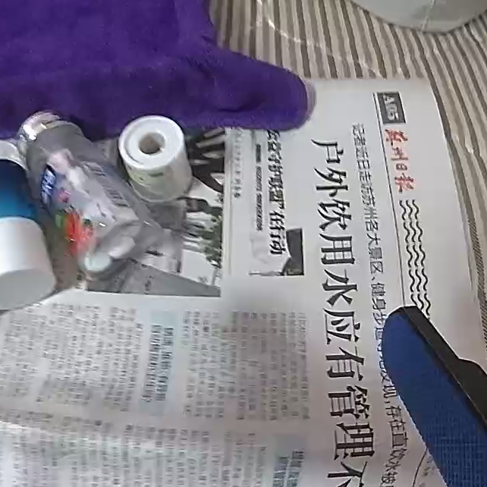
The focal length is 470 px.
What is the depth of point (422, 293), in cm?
18.0
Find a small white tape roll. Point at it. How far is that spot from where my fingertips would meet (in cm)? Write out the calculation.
Where the fingertips would meet: at (193, 304), depth ≈ 12.9 cm
Small white tape roll: at (152, 153), depth ≈ 21.4 cm
Forward = object depth - fingertip depth = 21.4 - 12.9 = 8.5 cm
Right of the fingertips ≈ -1.8 cm
Down from the fingertips ≈ -4.7 cm
Straight-line distance = √(forward² + right² + down²) = √(8.5² + (-1.8)² + (-4.7)²) = 9.9 cm
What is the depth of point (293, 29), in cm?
28.4
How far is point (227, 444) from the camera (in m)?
0.14
